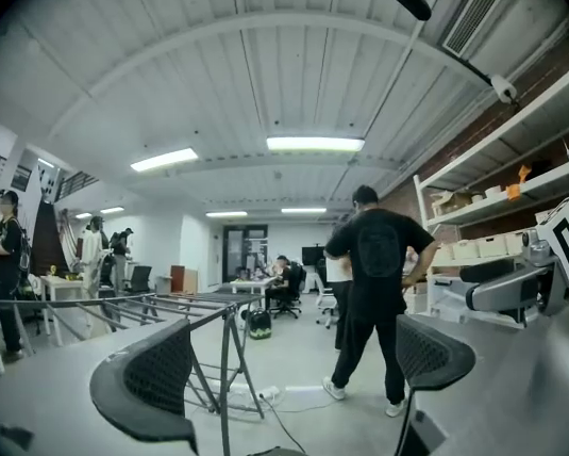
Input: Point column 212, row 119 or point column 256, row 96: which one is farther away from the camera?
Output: That would be point column 212, row 119.
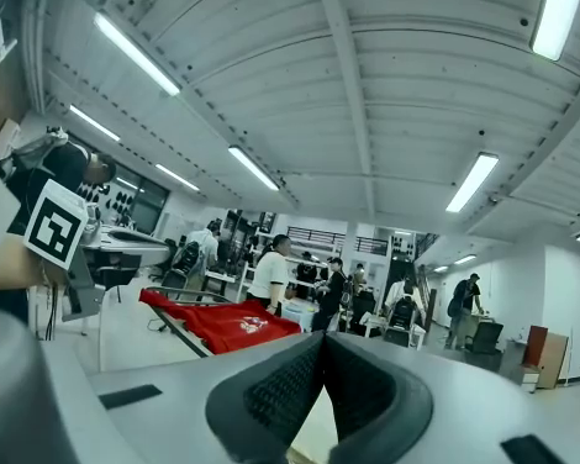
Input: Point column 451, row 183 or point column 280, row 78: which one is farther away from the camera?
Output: That would be point column 451, row 183.
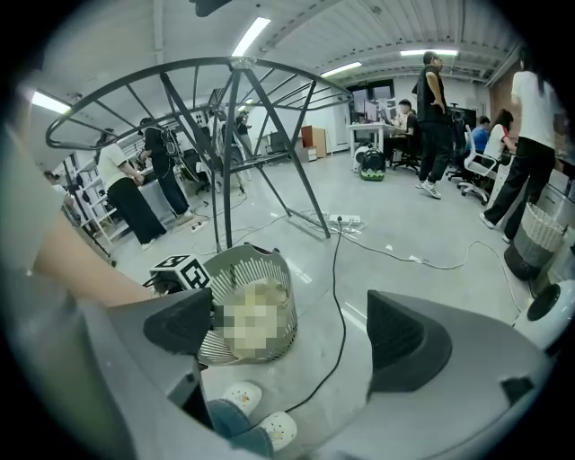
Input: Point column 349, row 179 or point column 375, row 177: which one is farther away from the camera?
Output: That would be point column 349, row 179.
